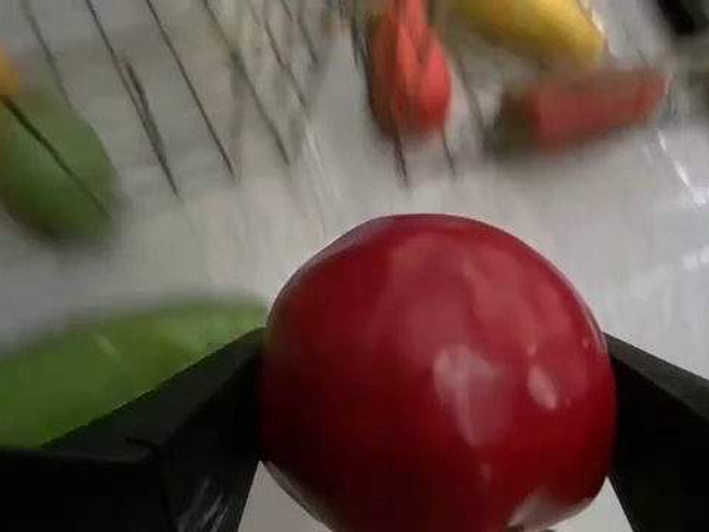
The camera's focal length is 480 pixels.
> If the tomato @ column 439, row 384 gets picked up only if it is not farther from the camera than the cucumber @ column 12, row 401, does the tomato @ column 439, row 384 get picked up?
Yes.
> Picture this frame reflected across its horizontal center line. On which side of the tomato @ column 439, row 384, right or left, does the small green oval fruit @ column 52, row 175 land?
Left.
> Should someone who says the cucumber appears right of the gripper in the wrist camera view be corrected?
Yes.
> Moving from the tomato @ column 439, row 384 to the cucumber, does the horizontal pixel coordinate increase?
No.
> Suppose the gripper picks items starting from the bottom of the frame and working up. Which of the small green oval fruit @ column 52, row 175 or the cucumber does it pick second?
The small green oval fruit.
> If they were exactly equal in size, which would fill less of the frame: the cucumber or the tomato @ column 439, row 384?
The cucumber.
